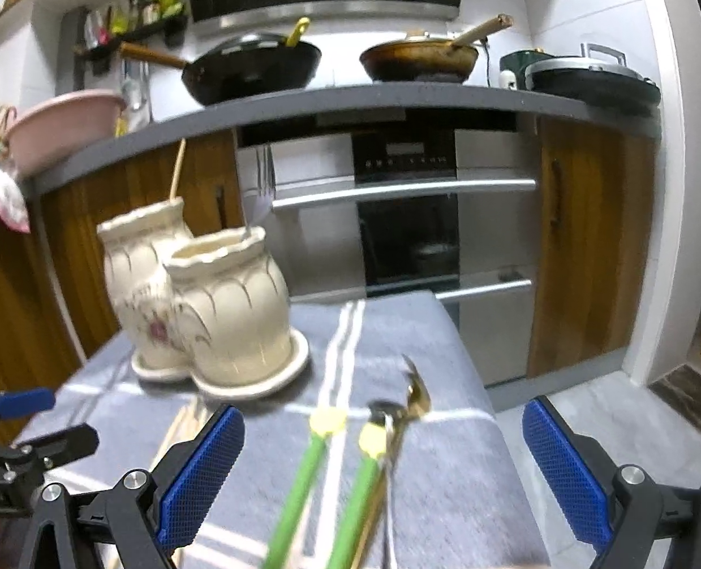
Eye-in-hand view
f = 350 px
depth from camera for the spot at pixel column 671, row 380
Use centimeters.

75.3cm or so.

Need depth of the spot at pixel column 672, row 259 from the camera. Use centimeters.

Around 63.9cm.

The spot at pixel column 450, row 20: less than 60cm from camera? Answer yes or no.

No

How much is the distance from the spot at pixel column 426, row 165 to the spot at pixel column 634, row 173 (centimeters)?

About 59.5cm.

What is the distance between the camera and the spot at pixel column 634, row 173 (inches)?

It's roughly 25.5in from the lens.

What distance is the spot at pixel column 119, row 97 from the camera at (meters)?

0.538m or so.

